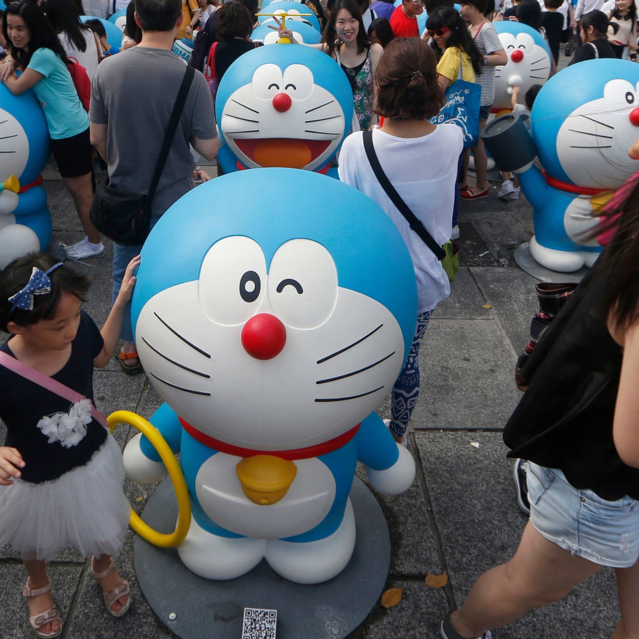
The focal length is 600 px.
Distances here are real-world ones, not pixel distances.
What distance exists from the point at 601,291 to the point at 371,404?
0.81 metres

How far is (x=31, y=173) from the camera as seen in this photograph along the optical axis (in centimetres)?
435

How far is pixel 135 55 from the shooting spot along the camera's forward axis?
9.72ft

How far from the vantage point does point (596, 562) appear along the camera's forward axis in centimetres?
161

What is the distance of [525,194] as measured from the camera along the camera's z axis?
4.97 meters

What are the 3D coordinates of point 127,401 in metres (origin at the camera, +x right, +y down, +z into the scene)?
(-1.11, 0.48, 3.52)

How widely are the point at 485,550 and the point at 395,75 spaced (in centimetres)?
204

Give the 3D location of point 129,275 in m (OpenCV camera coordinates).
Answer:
(-0.64, -0.15, 2.04)

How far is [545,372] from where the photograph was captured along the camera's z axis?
4.95 feet

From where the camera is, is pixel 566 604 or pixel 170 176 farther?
pixel 170 176

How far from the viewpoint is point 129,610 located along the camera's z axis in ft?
7.85

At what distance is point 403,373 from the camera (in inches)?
109

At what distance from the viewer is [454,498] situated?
291 centimetres

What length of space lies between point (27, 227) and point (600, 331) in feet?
14.1

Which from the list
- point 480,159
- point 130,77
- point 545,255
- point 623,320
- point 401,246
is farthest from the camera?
point 480,159

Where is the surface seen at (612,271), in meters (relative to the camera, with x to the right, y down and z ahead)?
(0.62, -0.10, 1.27)

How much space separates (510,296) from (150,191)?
2.89m

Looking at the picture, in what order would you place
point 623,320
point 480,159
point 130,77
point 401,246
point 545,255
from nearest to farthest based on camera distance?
point 623,320 → point 401,246 → point 130,77 → point 545,255 → point 480,159

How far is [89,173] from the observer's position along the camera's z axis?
4.64m

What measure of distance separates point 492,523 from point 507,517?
9cm

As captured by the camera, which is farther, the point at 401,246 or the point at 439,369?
the point at 439,369

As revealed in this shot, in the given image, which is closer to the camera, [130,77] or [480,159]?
[130,77]

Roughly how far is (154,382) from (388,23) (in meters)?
4.65
